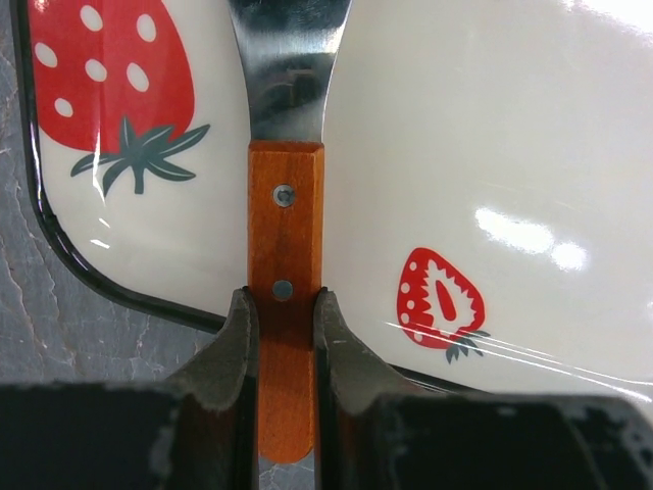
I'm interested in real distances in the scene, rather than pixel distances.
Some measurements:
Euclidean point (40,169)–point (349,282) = 5 inches
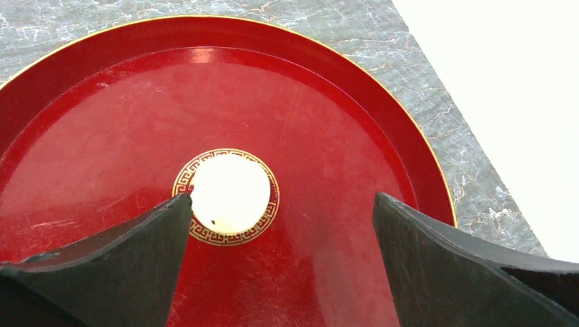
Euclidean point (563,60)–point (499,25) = 3 inches
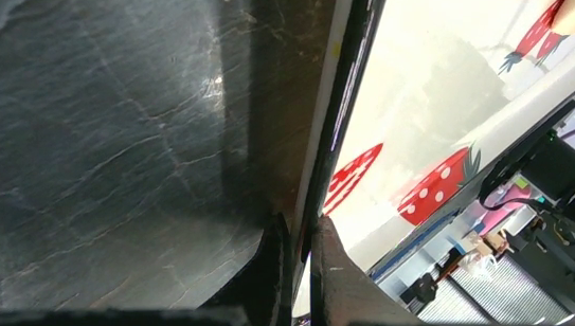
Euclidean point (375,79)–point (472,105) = 5 inches
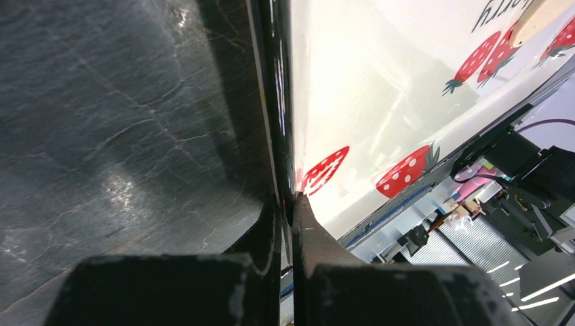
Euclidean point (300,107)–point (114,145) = 2 inches
